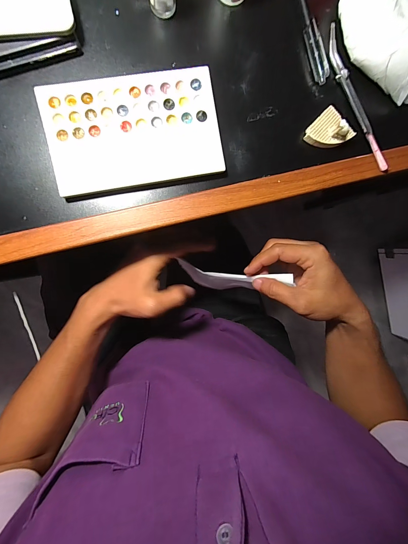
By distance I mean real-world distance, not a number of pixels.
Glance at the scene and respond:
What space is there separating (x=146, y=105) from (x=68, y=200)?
0.112 metres

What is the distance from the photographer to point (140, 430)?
245mm

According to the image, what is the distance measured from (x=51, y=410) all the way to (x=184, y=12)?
1.448 feet

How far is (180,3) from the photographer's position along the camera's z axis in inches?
9.25

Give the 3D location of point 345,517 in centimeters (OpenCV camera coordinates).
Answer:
(9.2, 15.9, 16.6)

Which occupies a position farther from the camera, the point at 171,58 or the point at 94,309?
the point at 94,309

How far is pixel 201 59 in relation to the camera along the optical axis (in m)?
0.242

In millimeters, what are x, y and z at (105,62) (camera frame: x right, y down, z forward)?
(-89, -190, 232)

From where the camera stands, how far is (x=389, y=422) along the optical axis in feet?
1.028

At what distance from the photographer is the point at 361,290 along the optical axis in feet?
4.004

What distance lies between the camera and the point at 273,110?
0.253 m

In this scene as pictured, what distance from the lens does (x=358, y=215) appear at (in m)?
1.120

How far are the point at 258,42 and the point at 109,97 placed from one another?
15.3 centimetres

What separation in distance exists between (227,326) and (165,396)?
0.177 m

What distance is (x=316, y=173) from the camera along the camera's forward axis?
261 mm

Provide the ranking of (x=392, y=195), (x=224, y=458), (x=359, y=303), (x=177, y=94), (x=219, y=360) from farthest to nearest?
(x=392, y=195), (x=219, y=360), (x=359, y=303), (x=177, y=94), (x=224, y=458)

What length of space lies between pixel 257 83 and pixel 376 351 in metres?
0.328

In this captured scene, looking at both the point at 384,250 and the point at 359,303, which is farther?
the point at 384,250

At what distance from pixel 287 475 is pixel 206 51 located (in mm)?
368

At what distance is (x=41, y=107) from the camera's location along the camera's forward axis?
0.218m

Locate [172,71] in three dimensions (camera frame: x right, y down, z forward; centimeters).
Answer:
(-2.8, -18.0, 23.0)

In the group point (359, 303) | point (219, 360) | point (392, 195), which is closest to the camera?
point (359, 303)

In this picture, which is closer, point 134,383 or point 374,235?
point 134,383
